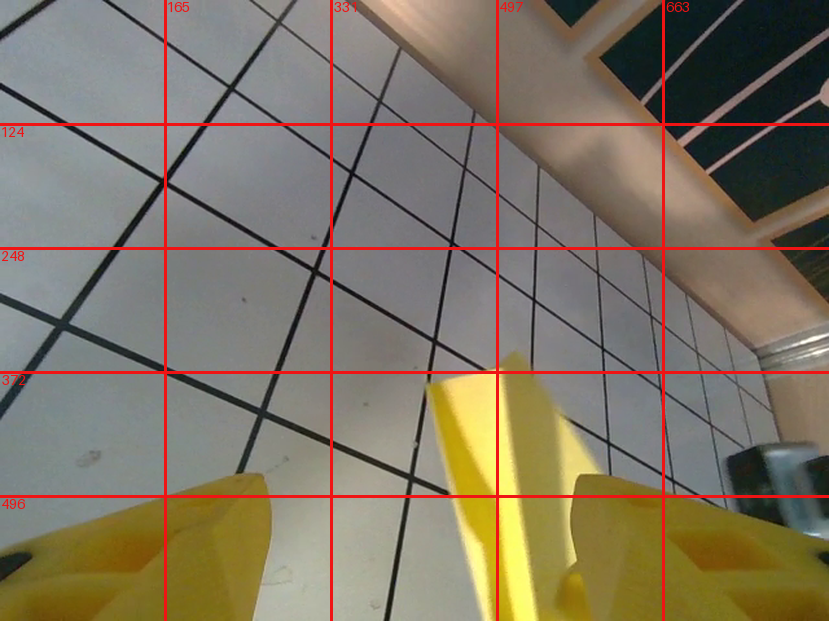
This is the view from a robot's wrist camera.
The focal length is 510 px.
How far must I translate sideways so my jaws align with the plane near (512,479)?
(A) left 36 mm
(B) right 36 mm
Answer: (B)
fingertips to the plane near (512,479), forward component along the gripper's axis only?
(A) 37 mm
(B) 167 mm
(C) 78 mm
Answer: (C)
